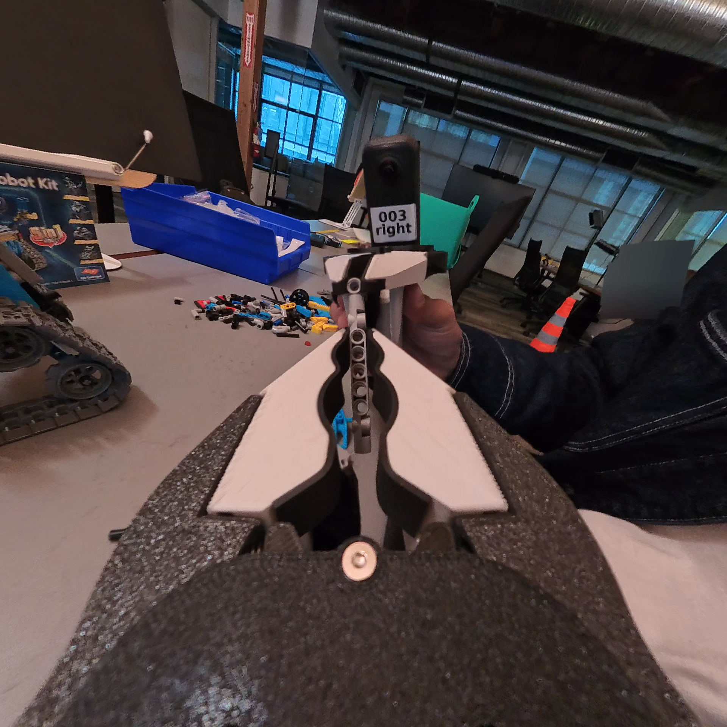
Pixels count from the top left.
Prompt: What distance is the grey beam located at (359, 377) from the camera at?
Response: About 0.129 m.

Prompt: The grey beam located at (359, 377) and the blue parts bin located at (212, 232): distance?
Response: I'd say 0.537 m.

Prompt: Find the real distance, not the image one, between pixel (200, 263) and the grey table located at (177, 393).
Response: Roughly 0.394 m.

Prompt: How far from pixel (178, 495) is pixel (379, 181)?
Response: Looks like 0.260 m.

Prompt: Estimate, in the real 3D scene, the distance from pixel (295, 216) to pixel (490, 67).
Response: About 3.494 m, straight-line.

